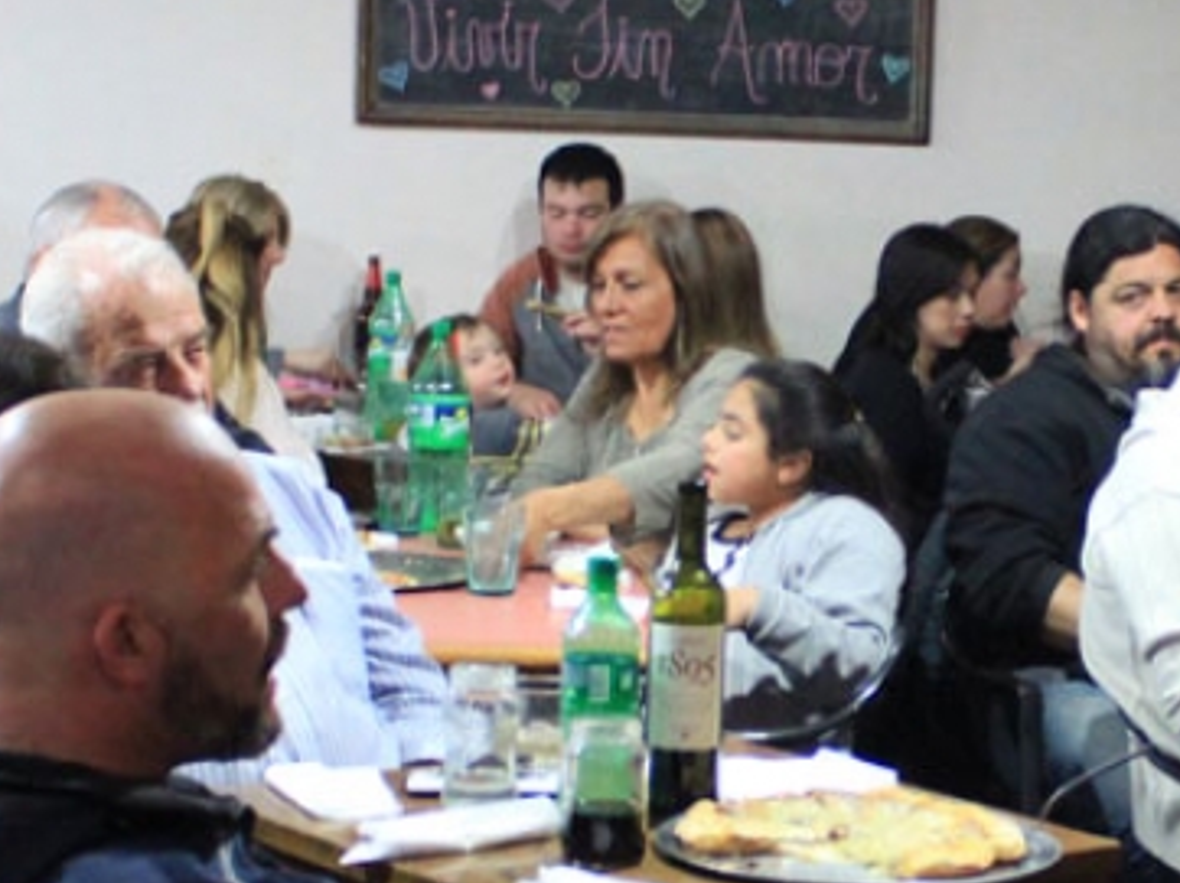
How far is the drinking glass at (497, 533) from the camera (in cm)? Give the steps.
Edges: (508, 482), (497, 596)
Actual size ≈ 16.8 cm
Apparent size = √((508 - 497)² + (596 - 482)²) = 115 px
Focal length ≈ 2960 px
Distance = focal length · actual size / apparent size = 2960 · 16.8 / 115 = 432.4 cm
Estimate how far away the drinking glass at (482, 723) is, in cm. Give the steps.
Edges: (486, 663), (477, 799)
Actual size ≈ 12.9 cm
Apparent size = √((486 - 477)² + (799 - 663)²) = 136 px
Distance = focal length · actual size / apparent size = 2960 · 12.9 / 136 = 280.8 cm
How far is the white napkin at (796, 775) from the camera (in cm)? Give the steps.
Edges: (718, 784), (897, 774)
Actual size ≈ 17.2 cm
Apparent size = √((897 - 718)² + (784 - 774)²) = 179 px
Distance = focal length · actual size / apparent size = 2960 · 17.2 / 179 = 284.4 cm
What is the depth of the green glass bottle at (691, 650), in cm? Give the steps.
Edges: (691, 480), (682, 813)
Actual size ≈ 30.1 cm
Apparent size = √((691 - 682)² + (813 - 480)²) = 333 px
Distance = focal length · actual size / apparent size = 2960 · 30.1 / 333 = 267.6 cm
